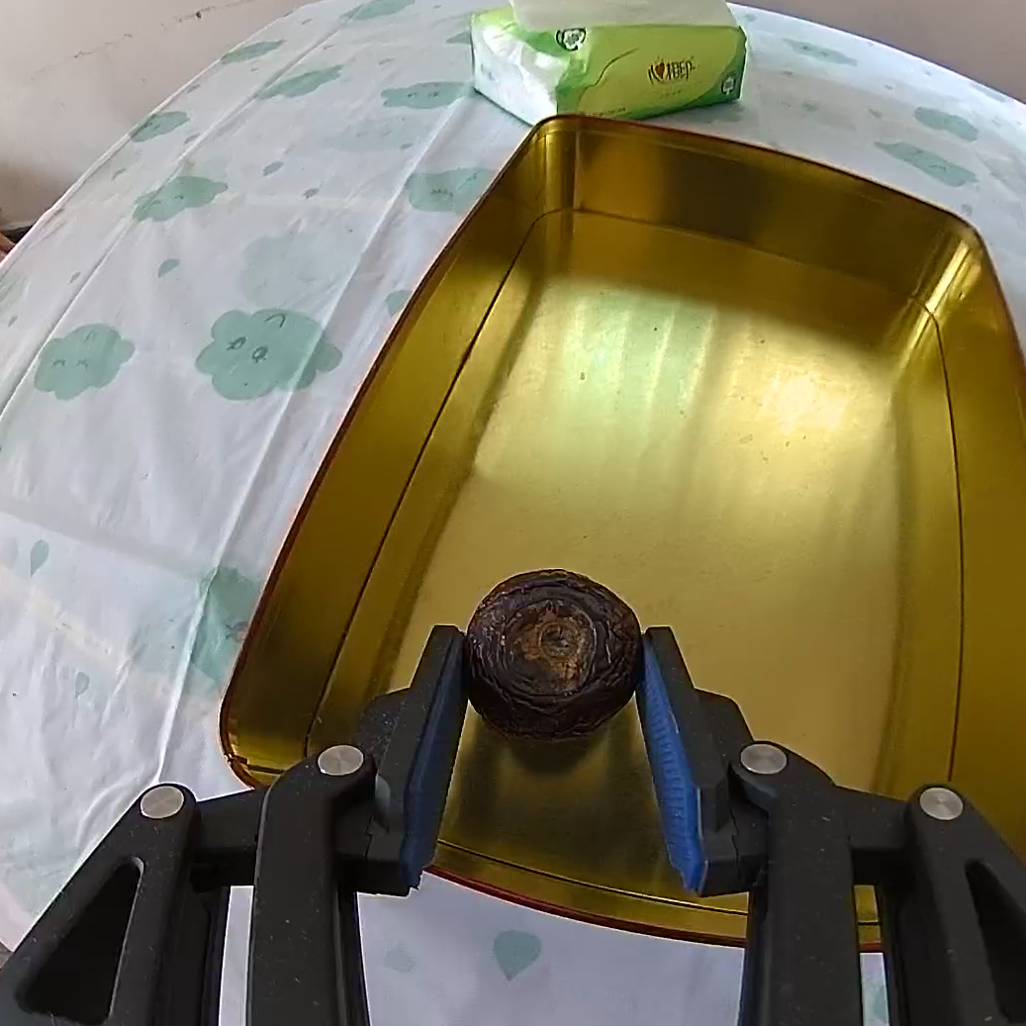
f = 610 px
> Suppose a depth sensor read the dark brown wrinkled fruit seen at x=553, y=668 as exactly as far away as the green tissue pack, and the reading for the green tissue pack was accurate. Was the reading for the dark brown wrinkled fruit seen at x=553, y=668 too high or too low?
too high
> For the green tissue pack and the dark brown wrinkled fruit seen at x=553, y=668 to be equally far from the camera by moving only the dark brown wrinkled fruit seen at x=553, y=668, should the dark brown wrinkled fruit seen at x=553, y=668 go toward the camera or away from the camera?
away from the camera
